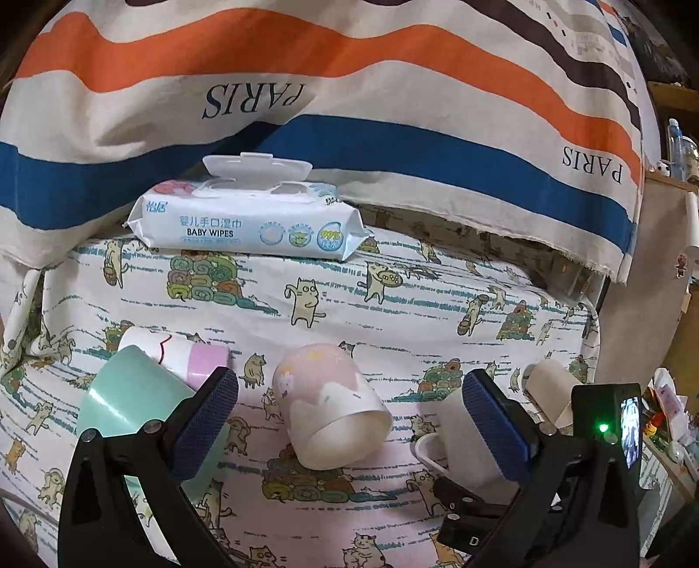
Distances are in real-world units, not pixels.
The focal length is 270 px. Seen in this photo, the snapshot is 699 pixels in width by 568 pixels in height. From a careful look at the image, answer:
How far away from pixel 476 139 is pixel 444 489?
36.8cm

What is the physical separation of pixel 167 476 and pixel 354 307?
0.228 meters

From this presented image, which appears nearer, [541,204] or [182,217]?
[182,217]

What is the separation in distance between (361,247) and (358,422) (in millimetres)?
210

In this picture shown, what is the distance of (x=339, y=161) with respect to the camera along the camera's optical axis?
0.280 metres

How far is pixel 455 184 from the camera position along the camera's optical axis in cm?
29.6

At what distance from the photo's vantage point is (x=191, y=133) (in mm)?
182

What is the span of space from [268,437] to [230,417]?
0.141 feet

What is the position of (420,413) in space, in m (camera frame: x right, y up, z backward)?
(0.088, -0.148, -0.292)

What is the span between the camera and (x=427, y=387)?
1.092ft

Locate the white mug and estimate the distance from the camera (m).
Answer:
[463, 441], 0.207 m

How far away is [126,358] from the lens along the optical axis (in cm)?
12.7

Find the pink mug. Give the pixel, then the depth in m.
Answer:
(328, 404), 0.179 m

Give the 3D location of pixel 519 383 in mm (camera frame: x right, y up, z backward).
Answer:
(295, -158, -375)

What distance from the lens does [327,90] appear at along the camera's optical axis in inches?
9.63

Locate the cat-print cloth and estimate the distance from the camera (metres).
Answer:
(393, 297), 0.271 metres

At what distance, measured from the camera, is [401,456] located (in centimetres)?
22.7

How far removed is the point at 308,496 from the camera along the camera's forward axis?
0.169 metres

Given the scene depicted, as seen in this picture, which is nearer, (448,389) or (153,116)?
(153,116)

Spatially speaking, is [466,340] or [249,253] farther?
[466,340]
